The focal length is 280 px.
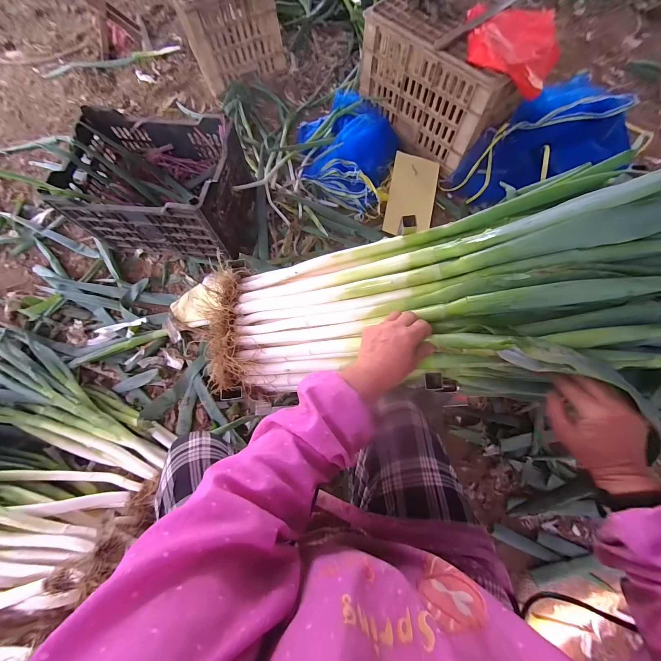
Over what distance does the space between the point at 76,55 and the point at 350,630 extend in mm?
2200

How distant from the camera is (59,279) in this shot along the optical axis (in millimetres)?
923

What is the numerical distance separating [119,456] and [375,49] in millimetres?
1422

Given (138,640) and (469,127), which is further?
(469,127)

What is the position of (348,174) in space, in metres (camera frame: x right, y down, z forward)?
(0.060, -0.525, 0.946)

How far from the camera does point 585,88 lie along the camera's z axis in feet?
2.868

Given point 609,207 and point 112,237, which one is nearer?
point 609,207

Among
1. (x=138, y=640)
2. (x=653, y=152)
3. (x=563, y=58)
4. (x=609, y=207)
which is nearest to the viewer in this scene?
(x=138, y=640)

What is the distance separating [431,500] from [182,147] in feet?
3.750

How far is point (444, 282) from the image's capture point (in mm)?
429

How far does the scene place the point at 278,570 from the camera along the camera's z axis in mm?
241

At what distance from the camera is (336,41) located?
1232 millimetres

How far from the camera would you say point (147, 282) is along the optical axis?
93.1 centimetres

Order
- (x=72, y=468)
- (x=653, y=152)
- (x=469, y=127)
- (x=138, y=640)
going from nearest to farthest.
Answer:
(x=138, y=640), (x=72, y=468), (x=469, y=127), (x=653, y=152)

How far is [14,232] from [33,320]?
1.213 feet

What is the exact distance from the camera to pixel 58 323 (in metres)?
0.889

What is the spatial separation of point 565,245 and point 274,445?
0.430 meters

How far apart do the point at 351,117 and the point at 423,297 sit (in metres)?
0.956

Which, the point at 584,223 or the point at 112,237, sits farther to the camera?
the point at 112,237

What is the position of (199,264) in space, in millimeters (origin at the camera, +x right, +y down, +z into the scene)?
(-437, -220, 938)

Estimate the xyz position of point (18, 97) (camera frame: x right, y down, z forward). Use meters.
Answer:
(-1.381, -1.034, 1.244)

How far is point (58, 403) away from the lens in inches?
29.54

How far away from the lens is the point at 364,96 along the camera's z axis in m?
1.020
